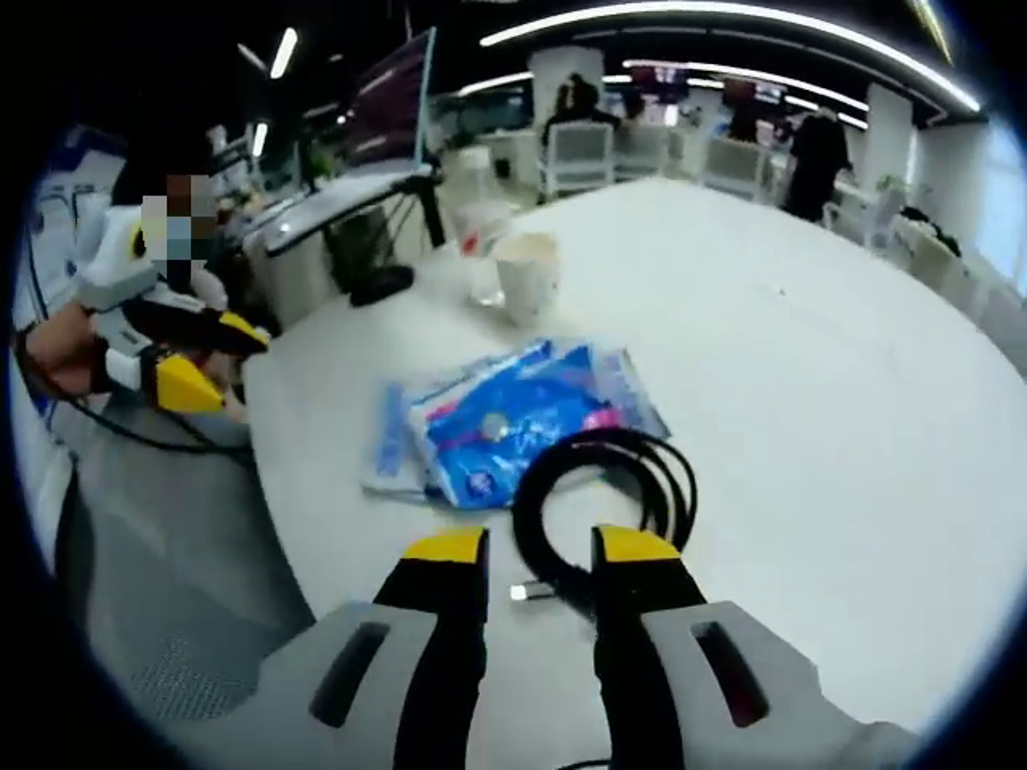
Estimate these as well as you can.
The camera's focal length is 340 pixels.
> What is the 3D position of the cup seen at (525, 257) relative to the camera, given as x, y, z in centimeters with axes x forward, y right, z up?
29.9, -0.3, 10.8
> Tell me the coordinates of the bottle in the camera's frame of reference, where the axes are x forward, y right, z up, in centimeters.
31.1, -4.5, 15.9
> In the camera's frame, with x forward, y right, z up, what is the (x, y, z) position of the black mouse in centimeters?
42.8, -18.5, 13.1
